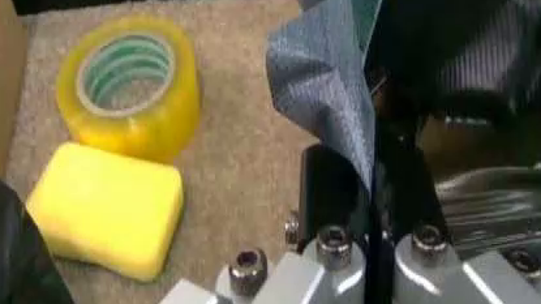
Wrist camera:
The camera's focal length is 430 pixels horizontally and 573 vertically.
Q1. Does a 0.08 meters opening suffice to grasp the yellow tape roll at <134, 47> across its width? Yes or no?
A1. No.

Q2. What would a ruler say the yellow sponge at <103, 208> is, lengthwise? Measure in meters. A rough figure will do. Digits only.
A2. 0.12

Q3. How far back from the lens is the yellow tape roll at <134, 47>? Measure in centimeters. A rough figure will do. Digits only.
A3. 42

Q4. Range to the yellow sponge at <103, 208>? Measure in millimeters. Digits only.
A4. 329

